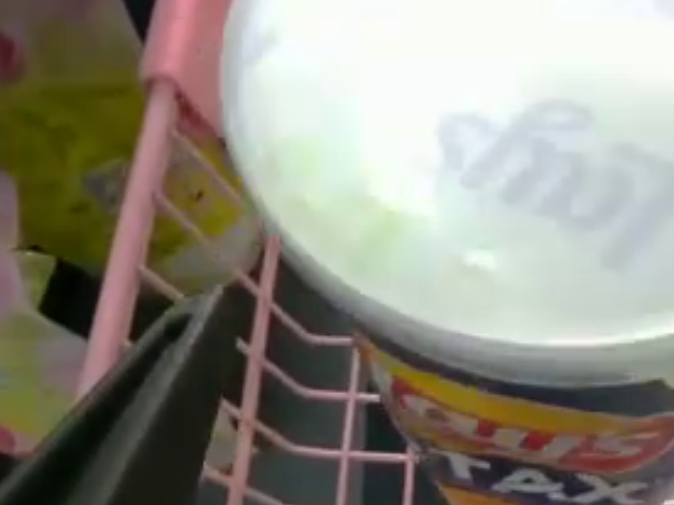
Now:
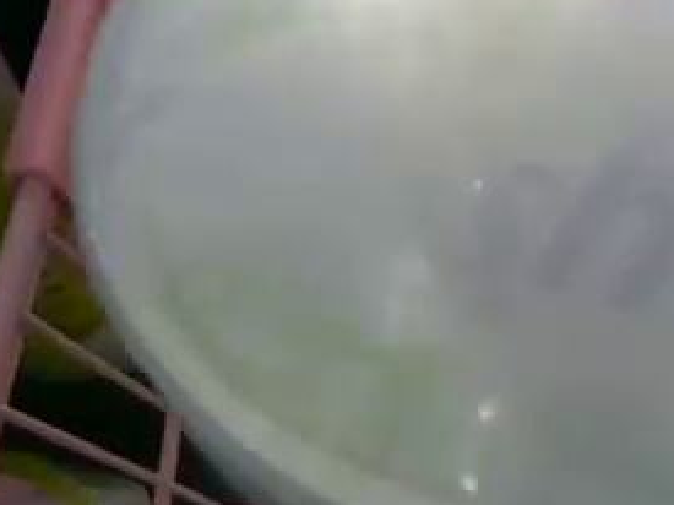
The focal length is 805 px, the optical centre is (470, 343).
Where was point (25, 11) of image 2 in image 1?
out of view
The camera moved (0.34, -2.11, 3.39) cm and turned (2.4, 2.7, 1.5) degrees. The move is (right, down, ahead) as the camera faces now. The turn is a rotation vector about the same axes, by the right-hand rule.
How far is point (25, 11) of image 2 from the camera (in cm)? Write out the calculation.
Same point in image 1: out of view, so can't triangulate
Estimated depth ≈ 24.2 cm
